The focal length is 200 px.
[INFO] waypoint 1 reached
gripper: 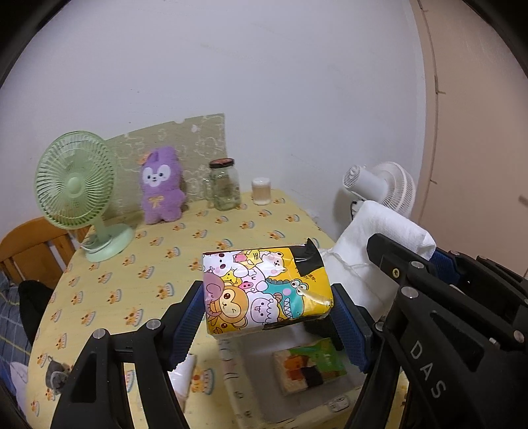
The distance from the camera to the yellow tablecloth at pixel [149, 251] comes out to 424 mm.
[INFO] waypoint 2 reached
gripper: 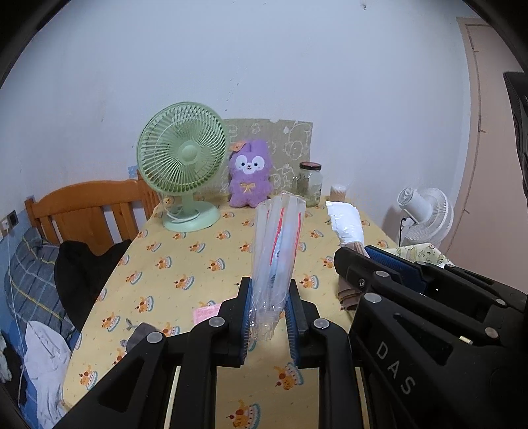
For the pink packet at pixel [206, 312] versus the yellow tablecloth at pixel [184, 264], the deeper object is the yellow tablecloth.
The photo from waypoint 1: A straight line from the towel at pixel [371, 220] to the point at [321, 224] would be 781 mm long.
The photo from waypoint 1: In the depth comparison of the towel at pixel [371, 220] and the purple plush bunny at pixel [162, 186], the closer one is the towel.
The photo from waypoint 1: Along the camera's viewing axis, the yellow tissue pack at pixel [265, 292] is 105 mm out.
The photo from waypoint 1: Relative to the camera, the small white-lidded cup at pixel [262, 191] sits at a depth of 585 mm.
